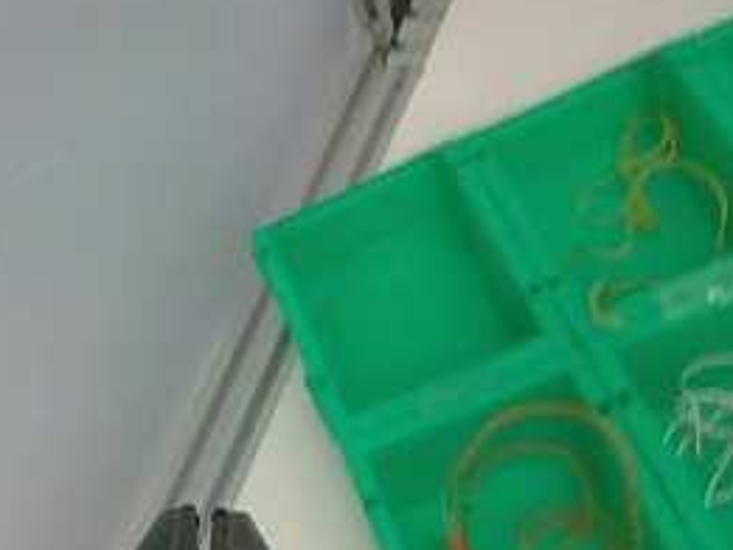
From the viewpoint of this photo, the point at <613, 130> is 661 millimeters away.
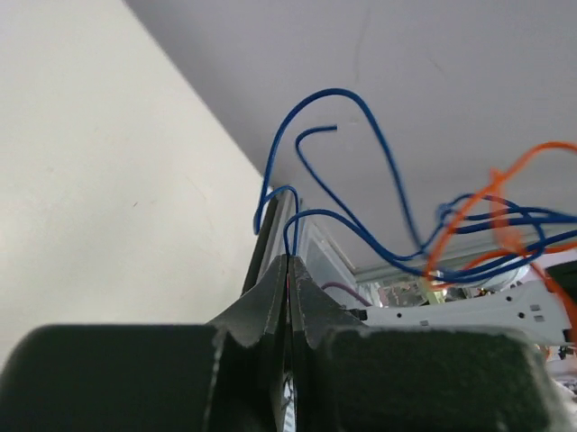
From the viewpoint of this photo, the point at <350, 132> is 582 millimeters away.
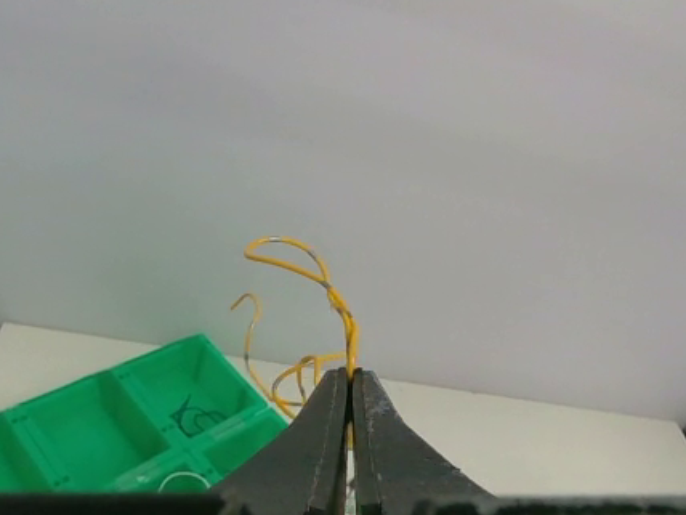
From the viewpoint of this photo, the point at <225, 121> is 700 millimeters away.
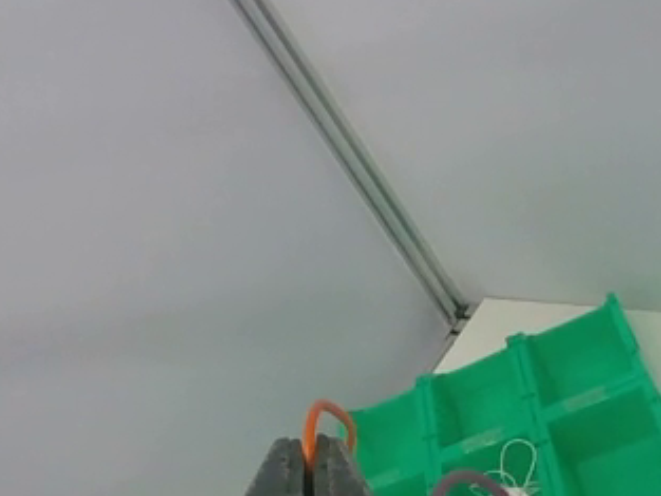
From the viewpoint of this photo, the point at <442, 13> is 850 millimeters away.
